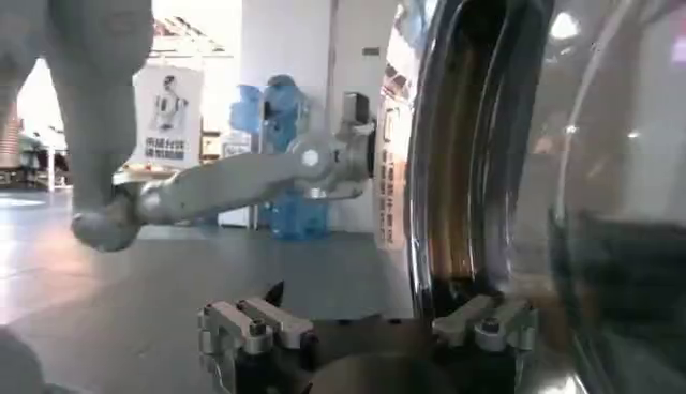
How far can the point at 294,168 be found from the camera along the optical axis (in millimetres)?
509

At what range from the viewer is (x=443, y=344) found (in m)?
0.129

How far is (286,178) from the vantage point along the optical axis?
0.514m

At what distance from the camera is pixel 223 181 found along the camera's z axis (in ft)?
1.759

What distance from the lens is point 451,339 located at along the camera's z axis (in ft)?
0.419
